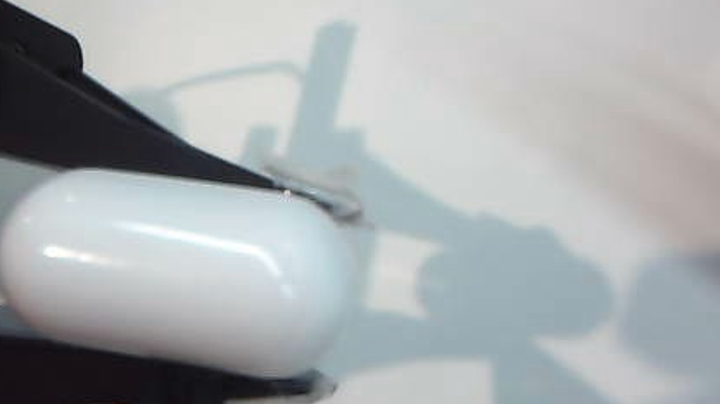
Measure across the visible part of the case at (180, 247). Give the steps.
Real span ≈ 2.2 cm
Edges: (160, 359), (192, 182)
Apparent span = √((192 - 160)² + (359 - 182)²) = 180 px
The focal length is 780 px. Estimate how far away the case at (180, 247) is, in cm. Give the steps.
Depth = focal length · real span / apparent span = 780 · 2.2 / 180 = 9.5 cm
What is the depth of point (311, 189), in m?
0.291
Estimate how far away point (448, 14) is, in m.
0.294
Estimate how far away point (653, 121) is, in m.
0.235
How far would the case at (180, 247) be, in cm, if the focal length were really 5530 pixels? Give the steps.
Depth = focal length · real span / apparent span = 5530 · 2.2 / 180 = 67.6 cm
